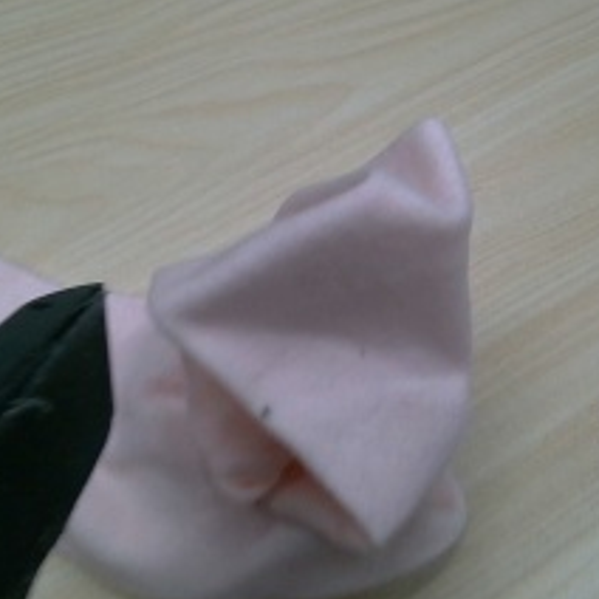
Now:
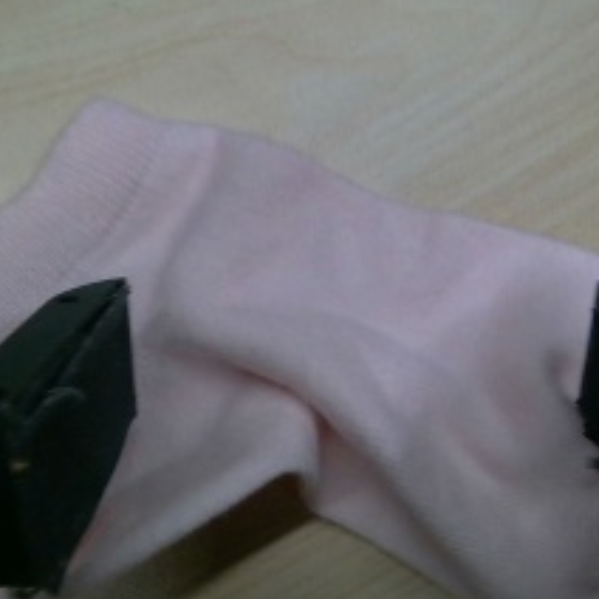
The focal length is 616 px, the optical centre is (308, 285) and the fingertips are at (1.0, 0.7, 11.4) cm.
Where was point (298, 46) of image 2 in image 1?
[31, 192]
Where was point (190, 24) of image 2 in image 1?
out of view
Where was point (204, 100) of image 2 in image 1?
out of view
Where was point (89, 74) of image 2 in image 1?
out of view
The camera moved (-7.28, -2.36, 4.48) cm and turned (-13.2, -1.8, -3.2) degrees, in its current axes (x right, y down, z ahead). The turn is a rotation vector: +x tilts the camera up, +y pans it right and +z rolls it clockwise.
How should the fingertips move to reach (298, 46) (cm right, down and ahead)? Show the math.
Same point in image 1: (31, 192)
Lens distortion: small
With the camera's turn undone = (31, 192) rotated by (13.2, 1.8, 3.2) degrees = (46, 25)
Shift in x = 46 - 298 = -252 px
Pixels from centre = 46 - 308 = -262 px
Depth = (focal length * move right - pixels from centre * move ahead) / shift = (616 * (-7.28) - (-262) * 4.48) / (-252) = (-4484.48 - (-1173.76)) / (-252) = -3310.72 / (-252) = 13.1 cm
Right of the camera = (x - centre x) * depth / focal length = (298 - 308) * 13.1 / 616 = -0.2 cm
Down from the camera = (y - centre y) * depth / focal length = (46 - 285) * 13.1 / 616 = -5.1 cm
Offset = (right, down, depth) - fingertips = (-0.2, -5.1, 13.1) - (1.0, 0.7, 11.4) = (-1.2, -5.8, 1.7) cm
If I closed now, would that point be between the fingertips? no
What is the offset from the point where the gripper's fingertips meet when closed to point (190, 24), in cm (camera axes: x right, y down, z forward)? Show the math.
Same point in image 1: out of view, so can't triangulate
Depth: about 13.1 cm
Right of the camera = (x - centre x) * depth / focal length = (190 - 308) * 13.1 / 616 = -2.5 cm
Down from the camera = (y - centre y) * depth / focal length = (24 - 285) * 13.1 / 616 = -5.6 cm
Offset = (right, down, depth) - fingertips = (-2.5, -5.6, 13.1) - (1.0, 0.7, 11.4) = (-3.5, -6.3, 1.7) cm
If I closed now, would that point be between the fingertips? no
